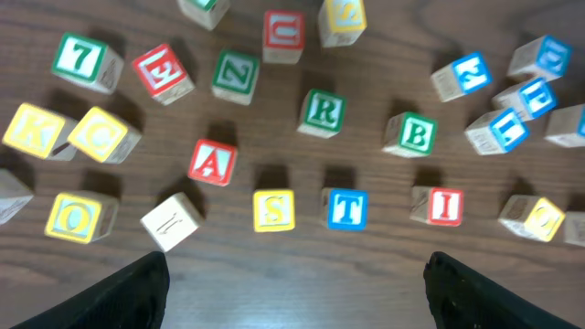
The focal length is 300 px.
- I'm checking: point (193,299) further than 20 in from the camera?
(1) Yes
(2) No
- 2
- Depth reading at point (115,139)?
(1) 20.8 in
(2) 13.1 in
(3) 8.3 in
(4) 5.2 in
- 3
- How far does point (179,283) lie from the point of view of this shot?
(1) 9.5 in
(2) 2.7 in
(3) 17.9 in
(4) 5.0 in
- 1
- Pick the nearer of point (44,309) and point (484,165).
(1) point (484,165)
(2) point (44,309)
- 2
